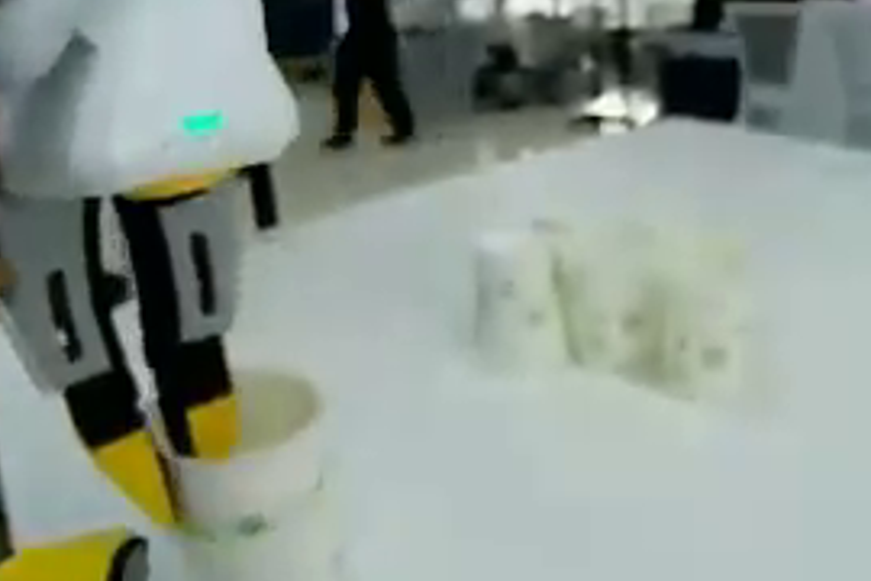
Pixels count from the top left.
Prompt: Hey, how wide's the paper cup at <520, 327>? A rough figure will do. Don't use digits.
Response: Fifty-three millimetres

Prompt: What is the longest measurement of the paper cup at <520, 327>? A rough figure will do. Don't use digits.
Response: Ninety-three millimetres

